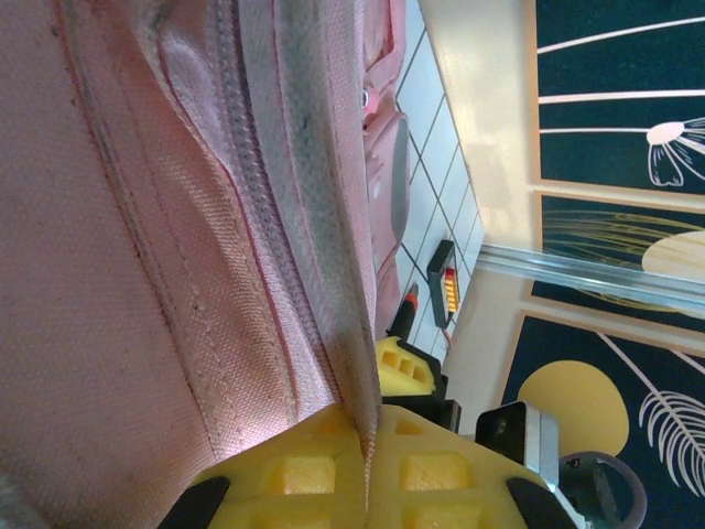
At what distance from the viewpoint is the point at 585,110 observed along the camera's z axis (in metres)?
0.50

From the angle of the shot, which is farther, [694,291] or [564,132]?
[694,291]

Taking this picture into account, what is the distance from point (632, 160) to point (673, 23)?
0.20 meters

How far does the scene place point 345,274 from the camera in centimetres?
7.7

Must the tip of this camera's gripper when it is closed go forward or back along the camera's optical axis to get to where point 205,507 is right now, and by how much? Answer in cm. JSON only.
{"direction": "back", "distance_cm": 3.7}

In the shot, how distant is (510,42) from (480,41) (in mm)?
31

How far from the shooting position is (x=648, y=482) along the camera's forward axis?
69.2 cm

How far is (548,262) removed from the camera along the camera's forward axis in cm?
86.4

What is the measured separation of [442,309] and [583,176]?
278mm

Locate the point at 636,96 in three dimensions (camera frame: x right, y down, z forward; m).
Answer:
(0.306, -0.183, 0.461)

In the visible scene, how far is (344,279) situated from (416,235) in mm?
502

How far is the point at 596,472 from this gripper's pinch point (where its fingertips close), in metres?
0.27

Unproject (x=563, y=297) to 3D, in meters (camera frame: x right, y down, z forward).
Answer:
(0.419, 0.059, 0.852)

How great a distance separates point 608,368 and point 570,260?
0.21 meters

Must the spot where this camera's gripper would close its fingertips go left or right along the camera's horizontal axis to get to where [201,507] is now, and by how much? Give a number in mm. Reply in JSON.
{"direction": "left", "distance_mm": 21}

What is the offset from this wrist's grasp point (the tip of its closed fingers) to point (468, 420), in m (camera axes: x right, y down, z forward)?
(0.220, 0.253, 0.719)

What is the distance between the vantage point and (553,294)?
0.86 metres

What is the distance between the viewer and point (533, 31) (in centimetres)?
43.7

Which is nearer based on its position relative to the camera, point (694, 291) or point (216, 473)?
point (216, 473)

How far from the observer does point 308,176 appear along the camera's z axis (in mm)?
73

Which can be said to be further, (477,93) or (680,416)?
(680,416)

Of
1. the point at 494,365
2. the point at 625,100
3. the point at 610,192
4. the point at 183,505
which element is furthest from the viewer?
the point at 494,365

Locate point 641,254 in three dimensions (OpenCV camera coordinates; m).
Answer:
(0.493, -0.022, 0.731)

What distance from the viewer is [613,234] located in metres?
0.71

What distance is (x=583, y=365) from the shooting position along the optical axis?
0.79 m

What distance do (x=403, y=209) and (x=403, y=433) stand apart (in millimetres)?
310

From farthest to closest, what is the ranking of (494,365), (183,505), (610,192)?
(494,365) > (610,192) > (183,505)
